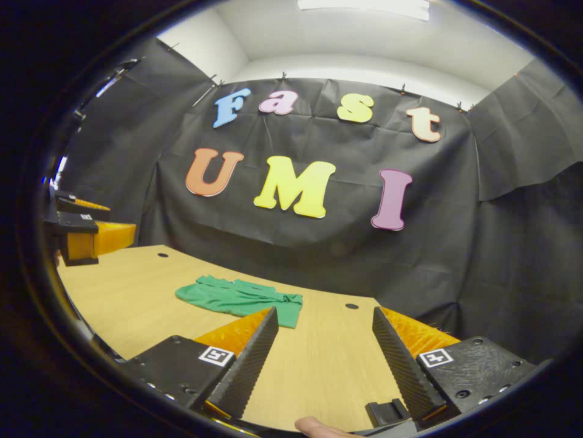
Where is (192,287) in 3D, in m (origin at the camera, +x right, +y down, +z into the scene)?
(-0.346, 0.251, 0.558)

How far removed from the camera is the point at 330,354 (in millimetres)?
357

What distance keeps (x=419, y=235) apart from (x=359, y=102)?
0.879 metres

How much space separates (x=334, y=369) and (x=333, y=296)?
18.33 inches

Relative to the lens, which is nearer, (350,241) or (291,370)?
(291,370)

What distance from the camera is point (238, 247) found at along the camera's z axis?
88.8 centimetres

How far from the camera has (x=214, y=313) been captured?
46.0cm

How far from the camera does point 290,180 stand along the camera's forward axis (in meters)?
0.898

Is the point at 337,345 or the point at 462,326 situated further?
the point at 462,326

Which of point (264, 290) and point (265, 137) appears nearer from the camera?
point (264, 290)

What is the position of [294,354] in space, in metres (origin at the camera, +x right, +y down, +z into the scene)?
(-0.012, 0.354, 0.347)

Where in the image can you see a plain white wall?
(357, 66)

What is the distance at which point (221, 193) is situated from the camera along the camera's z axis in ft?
3.070

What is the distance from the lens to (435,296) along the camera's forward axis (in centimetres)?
63.8

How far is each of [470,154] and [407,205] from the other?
0.546m

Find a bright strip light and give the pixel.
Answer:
[364, 6]

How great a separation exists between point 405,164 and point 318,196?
1.485 feet

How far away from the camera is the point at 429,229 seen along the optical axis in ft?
2.328

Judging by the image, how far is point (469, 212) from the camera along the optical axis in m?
0.631
